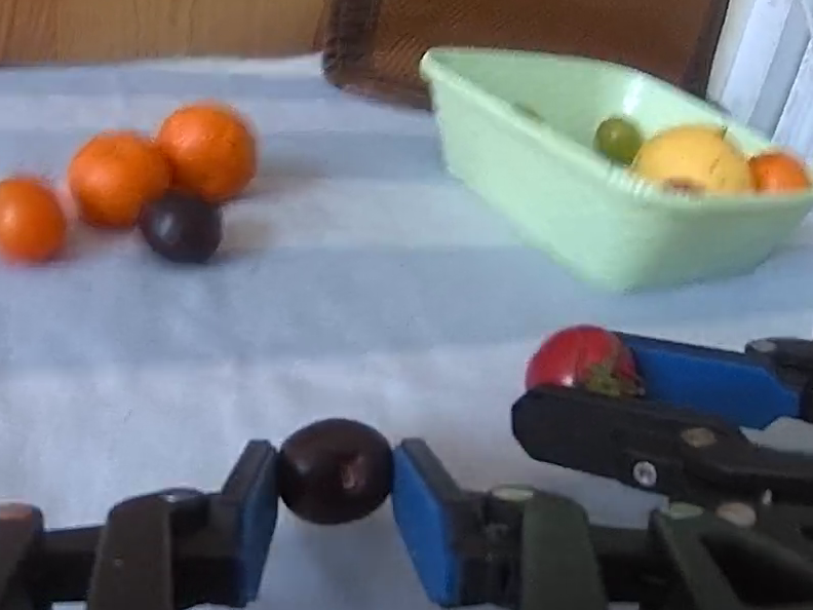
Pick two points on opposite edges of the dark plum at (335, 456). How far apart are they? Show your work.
True span ≈ 2.1 cm
Endpoints: (335, 418), (335, 525)
Span in pixels = 525 - 418 = 107 px
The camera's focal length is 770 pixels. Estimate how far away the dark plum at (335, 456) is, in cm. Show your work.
Distance from the camera = focal length · true span / span in pixels = 770 · 2.1 / 107 = 15.1 cm
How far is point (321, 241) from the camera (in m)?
0.296
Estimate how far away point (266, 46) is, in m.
0.506
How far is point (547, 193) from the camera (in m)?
0.308
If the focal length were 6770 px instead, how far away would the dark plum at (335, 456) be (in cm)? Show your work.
Distance from the camera = focal length · true span / span in pixels = 6770 · 2.1 / 107 = 132.9 cm
